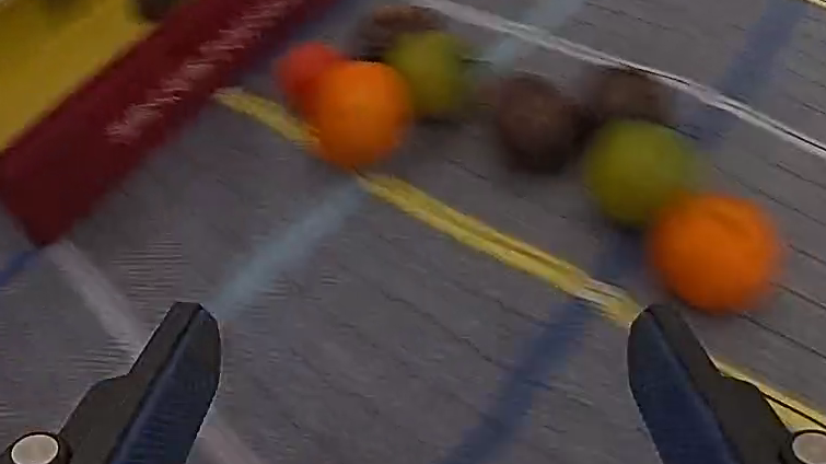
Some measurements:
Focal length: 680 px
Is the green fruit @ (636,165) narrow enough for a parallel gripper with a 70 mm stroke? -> Yes.
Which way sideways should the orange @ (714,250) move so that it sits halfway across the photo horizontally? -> left
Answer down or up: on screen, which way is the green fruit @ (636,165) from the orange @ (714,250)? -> up
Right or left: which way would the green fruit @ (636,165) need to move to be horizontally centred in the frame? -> left
